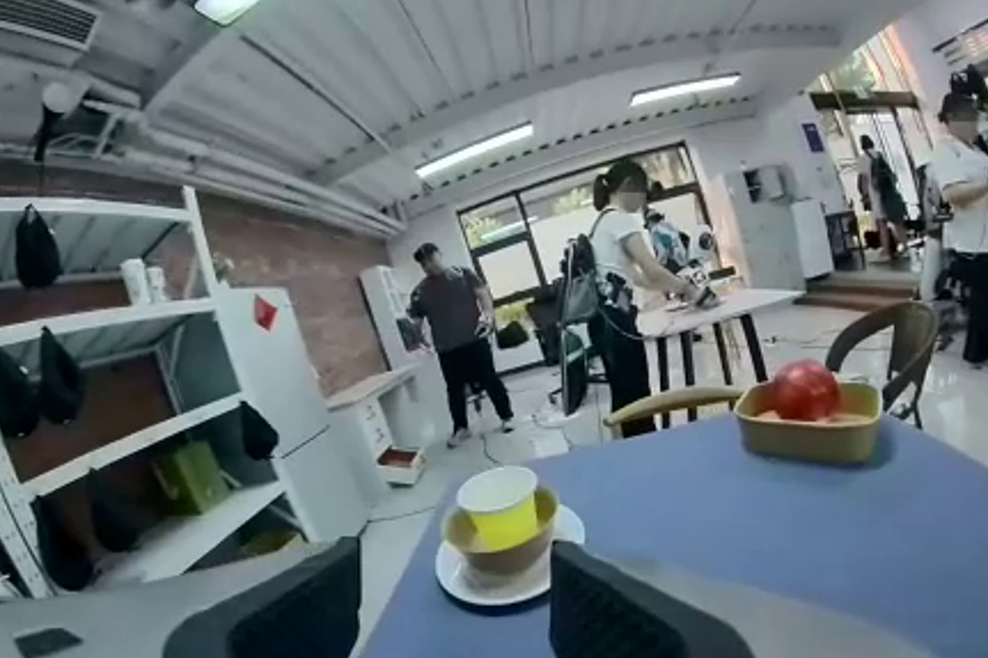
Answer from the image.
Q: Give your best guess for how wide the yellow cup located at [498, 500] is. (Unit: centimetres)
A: Probably around 6.3 centimetres.
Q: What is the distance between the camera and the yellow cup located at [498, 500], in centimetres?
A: The camera is 32.3 centimetres from the yellow cup located at [498, 500].
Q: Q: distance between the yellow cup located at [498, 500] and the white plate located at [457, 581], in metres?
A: They're about 0.093 metres apart.
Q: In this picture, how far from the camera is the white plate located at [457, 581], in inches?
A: It's about 12.5 inches away.
